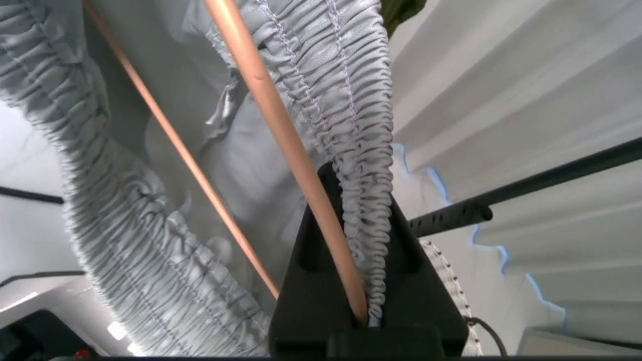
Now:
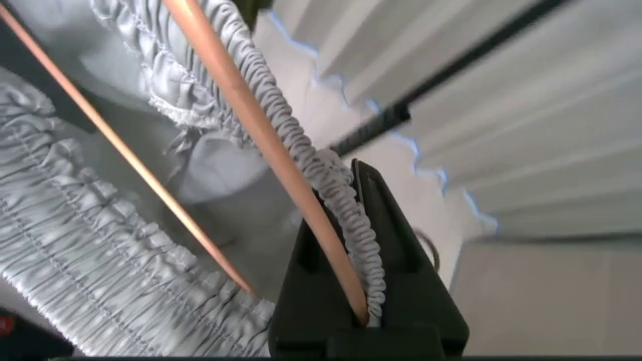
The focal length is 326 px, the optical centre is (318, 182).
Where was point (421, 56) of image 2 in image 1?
[490, 135]
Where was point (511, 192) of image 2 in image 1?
[584, 282]
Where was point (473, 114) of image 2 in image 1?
[543, 196]
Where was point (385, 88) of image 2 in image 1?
[449, 160]
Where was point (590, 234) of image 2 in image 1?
out of view
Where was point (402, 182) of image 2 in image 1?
[460, 255]
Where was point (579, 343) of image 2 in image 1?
out of view
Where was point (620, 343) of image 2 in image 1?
out of view
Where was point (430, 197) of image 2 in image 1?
[489, 274]
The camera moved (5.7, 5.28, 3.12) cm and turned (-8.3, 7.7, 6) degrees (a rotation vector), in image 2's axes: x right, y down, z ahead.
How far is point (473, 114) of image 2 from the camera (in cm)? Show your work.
Same point in image 1: (543, 196)
Lens distortion: small
With the camera's turn undone = (543, 196) rotated by (8.3, -7.7, -6) degrees = (483, 130)
Shift in y = 130 - 114 = 16 px
Pixels from centre = 130 - 182 = -52 px
Depth = (focal length * move down - pixels from centre * move ahead) / shift = (326 * 5.28 - (-52) * 3.12) / 16 = (1721.28 - (-162.24)) / 16 = 1883.52 / 16 = 117.7 cm
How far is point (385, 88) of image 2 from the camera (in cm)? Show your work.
Same point in image 1: (449, 160)
Lens distortion: small
With the camera's turn undone = (449, 160) rotated by (8.3, -7.7, -6) degrees = (397, 103)
Shift in y = 103 - 88 = 15 px
Pixels from centre = 103 - 182 = -79 px
Depth = (focal length * move down - pixels from centre * move ahead) / shift = (326 * 5.28 - (-79) * 3.12) / 15 = (1721.28 - (-246.48)) / 15 = 1967.76 / 15 = 131.2 cm
